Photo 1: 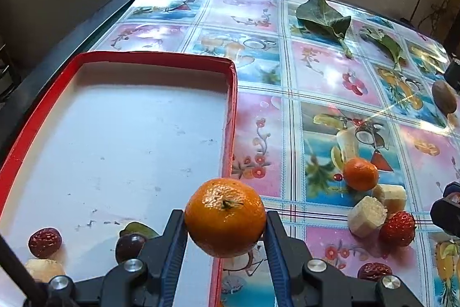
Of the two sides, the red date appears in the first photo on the right.
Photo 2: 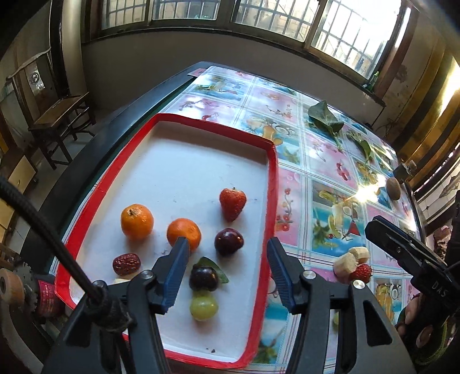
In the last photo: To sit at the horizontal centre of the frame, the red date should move right.
